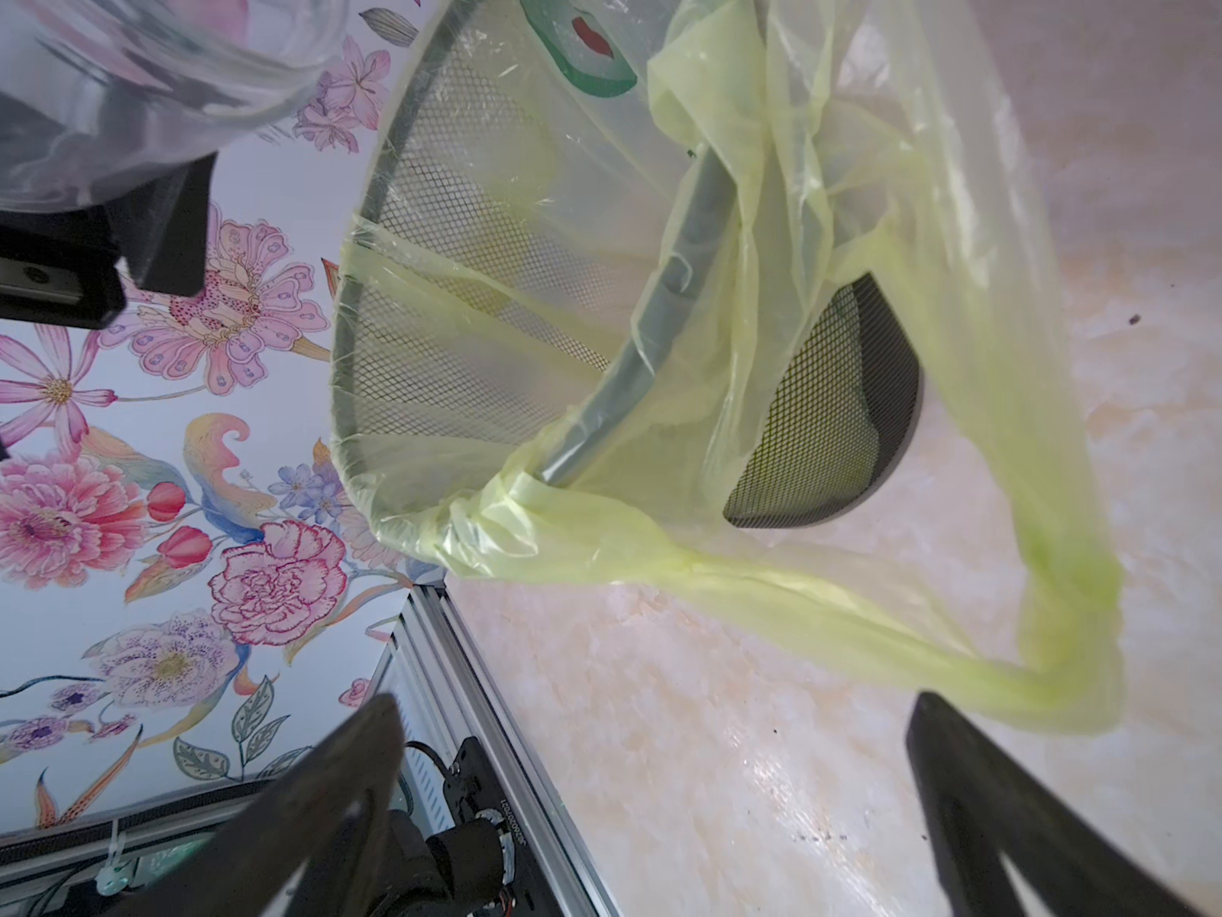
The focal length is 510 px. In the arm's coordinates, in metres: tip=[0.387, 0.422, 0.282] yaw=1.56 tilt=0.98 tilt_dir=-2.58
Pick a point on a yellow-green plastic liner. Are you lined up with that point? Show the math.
Yellow-green plastic liner: pixel (809, 602)
Going straight down, the gripper lands at: (947, 659)
Offset right in the picture ≈ 0.011 m (as if seen from straight overhead; perspective puts the point's pixel left of the landing spot)
Offset up in the picture ≈ 0.023 m
Picture right, in the arm's axes = (cos(yaw), sin(yaw)) = (cos(1.56), sin(1.56)) = (0.011, 1.000)
Picture up, in the arm's axes = (-sin(yaw), cos(yaw)) = (-1.000, 0.011)
Move = offset right × picture right + offset up × picture up = 0.011 × (0.011, 1.000) + 0.023 × (-1.000, 0.011) = (-0.023, 0.011) m
New position = tip + move = (0.387, 0.422) + (-0.023, 0.011) = (0.364, 0.433) m
Length of the move = √((-0.023)² + 0.011²) = 0.025 m
Lined up (within 0.02 m)? 0.025 ≥ 0.02, so no
